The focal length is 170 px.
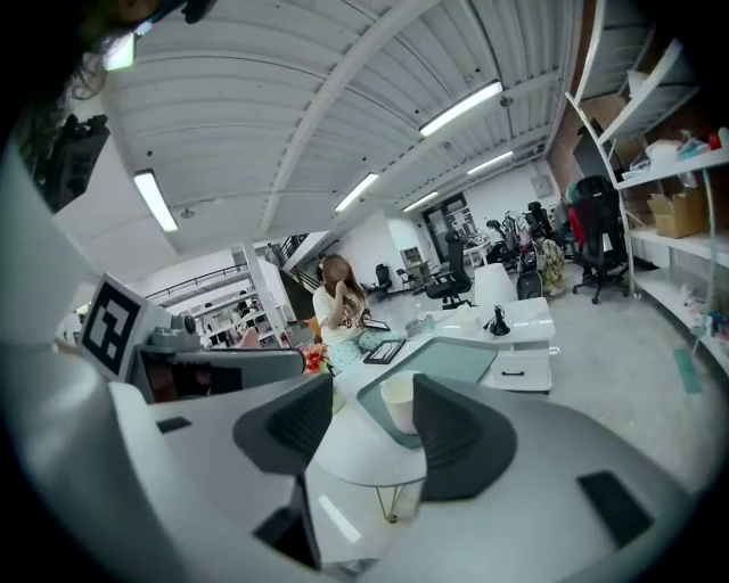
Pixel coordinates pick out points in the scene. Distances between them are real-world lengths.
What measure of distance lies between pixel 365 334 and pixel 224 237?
3.869 meters

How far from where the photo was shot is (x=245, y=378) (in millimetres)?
107

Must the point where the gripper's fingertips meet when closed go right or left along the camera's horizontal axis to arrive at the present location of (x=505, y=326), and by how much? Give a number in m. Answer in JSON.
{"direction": "right", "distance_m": 0.719}

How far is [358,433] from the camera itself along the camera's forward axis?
301 millimetres

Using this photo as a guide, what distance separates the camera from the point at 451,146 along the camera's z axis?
279.6 cm

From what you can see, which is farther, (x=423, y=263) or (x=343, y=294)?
(x=423, y=263)

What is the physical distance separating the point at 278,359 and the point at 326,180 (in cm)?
354.0

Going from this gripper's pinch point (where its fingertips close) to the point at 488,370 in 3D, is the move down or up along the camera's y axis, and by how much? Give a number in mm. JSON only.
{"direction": "down", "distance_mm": 127}

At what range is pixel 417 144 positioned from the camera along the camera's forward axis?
8.286 ft

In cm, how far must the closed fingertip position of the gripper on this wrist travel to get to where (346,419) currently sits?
35.5

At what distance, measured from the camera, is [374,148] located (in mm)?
2392

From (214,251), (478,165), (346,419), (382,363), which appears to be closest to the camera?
(346,419)

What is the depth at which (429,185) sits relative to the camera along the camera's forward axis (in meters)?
4.448

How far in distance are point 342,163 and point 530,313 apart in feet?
10.536

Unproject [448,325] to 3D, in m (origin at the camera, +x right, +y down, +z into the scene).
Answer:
(0.548, 0.239, 1.140)

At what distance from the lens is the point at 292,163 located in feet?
6.093

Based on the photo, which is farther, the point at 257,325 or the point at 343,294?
the point at 257,325

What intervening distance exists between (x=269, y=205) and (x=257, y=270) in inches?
55.56

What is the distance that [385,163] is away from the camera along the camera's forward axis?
291.9 cm

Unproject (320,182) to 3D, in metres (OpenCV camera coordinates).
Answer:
(-0.929, -2.040, 2.872)

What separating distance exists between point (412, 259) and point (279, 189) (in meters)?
4.047

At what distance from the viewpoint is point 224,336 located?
333.4cm

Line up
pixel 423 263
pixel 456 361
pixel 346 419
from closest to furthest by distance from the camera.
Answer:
pixel 346 419 < pixel 456 361 < pixel 423 263

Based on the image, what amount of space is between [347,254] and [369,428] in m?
5.878

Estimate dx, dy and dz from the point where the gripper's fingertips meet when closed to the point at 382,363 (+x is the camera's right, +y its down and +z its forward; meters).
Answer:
(0.048, 0.193, 0.450)

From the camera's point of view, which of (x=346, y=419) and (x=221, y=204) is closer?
(x=346, y=419)

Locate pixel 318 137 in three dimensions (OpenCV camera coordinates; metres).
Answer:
(-0.682, -2.034, 1.782)
